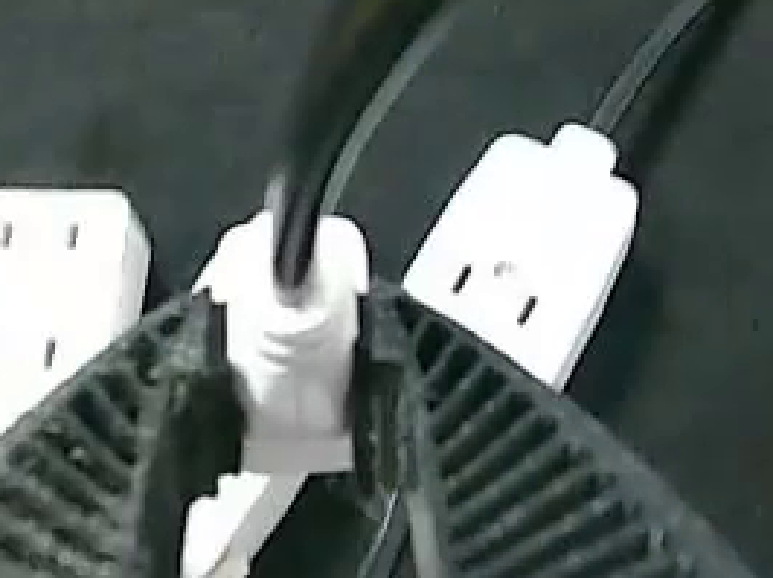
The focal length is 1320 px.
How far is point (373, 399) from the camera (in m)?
0.124
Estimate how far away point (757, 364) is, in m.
0.223
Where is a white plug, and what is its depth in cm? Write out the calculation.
Pixel: (521, 257)
Edge pixels: (456, 191), (615, 282)
Apparent size = sqrt((615 - 456)^2 + (282 - 191)^2) = 183 px
Actual size ≈ 3.1 cm
Distance from the camera = focal length * actual size / apparent size = 1320 * 3.1 / 183 = 22.4 cm
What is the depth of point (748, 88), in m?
0.251
